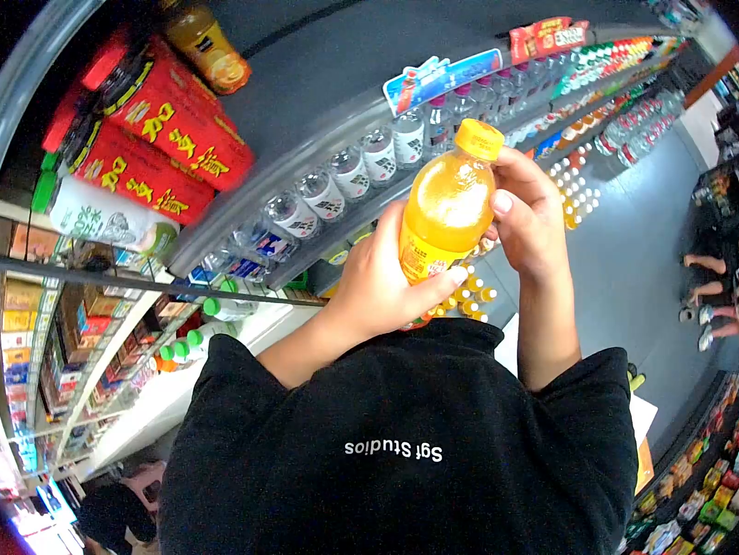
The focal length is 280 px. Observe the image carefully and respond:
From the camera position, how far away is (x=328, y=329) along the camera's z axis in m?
0.266

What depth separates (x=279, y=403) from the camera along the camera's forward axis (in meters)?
0.261

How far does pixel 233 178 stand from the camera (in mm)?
288

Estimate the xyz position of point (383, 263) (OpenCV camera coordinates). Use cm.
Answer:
(1.1, -1.2, 22.9)

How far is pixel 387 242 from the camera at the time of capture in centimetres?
23.0

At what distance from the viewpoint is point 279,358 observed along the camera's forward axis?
303 millimetres

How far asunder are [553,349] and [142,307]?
2.177 feet

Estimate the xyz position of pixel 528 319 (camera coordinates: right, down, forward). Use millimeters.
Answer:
(170, 45, 268)

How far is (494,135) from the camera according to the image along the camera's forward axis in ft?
0.487

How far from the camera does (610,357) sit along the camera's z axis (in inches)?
8.84

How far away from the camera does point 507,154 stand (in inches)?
7.15

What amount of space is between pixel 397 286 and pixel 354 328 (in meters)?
0.055

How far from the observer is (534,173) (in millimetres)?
181

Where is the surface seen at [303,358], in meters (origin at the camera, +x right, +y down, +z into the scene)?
(-0.069, 0.084, 0.282)
